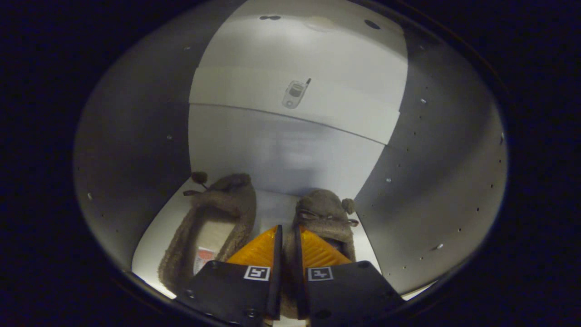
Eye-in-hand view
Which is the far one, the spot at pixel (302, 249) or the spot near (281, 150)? spot near (281, 150)
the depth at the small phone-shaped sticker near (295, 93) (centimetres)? 18
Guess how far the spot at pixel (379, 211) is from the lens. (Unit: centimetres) 21
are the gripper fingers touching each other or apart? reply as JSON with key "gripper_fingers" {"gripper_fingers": "apart"}
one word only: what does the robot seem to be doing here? Tidying
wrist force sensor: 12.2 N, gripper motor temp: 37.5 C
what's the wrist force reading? 12.2 N
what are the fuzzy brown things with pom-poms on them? They look like a pair of brown slippers or moccasin-style shoes.
